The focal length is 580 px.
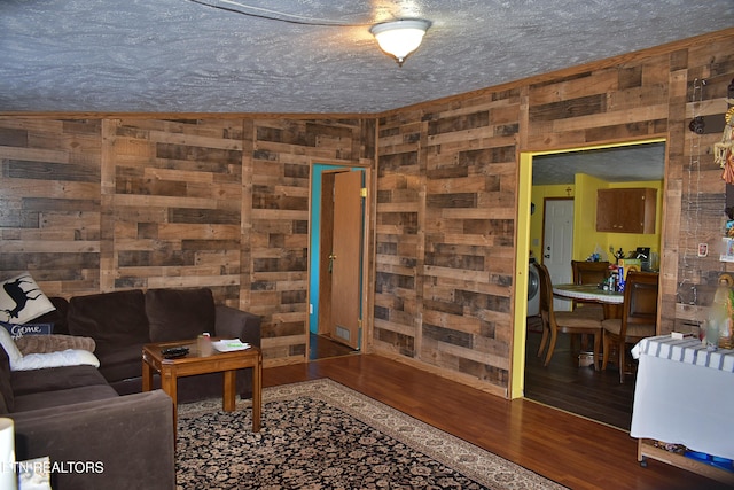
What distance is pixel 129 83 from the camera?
12.6 ft

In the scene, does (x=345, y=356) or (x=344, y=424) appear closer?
(x=344, y=424)

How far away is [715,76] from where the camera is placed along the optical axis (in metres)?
3.52

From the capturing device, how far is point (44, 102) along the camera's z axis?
4.24 m

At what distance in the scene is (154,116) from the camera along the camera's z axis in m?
5.03

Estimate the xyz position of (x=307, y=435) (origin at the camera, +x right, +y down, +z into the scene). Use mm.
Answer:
(-395, 1273, 3867)

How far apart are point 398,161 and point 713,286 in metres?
3.35

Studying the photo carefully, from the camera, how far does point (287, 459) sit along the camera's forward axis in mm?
3477

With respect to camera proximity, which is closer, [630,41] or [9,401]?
[9,401]

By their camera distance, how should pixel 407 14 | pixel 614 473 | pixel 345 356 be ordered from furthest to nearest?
pixel 345 356 → pixel 614 473 → pixel 407 14

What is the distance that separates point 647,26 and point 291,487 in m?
3.20

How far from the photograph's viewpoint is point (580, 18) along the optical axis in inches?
120

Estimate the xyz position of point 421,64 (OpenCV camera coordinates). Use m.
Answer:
(0.37, -1.24, 3.97)

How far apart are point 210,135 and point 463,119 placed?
2.35m

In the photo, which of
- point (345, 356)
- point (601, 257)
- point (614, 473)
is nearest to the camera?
point (614, 473)

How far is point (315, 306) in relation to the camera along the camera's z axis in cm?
742

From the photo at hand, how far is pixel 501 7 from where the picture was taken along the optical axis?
2814mm

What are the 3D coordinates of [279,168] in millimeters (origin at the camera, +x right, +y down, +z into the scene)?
(-875, -767, 5770)

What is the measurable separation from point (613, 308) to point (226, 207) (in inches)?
161

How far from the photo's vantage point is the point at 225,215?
18.0 feet

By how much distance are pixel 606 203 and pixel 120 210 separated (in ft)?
22.5

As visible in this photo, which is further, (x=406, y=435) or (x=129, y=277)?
(x=129, y=277)

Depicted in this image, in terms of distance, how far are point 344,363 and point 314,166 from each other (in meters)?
2.62
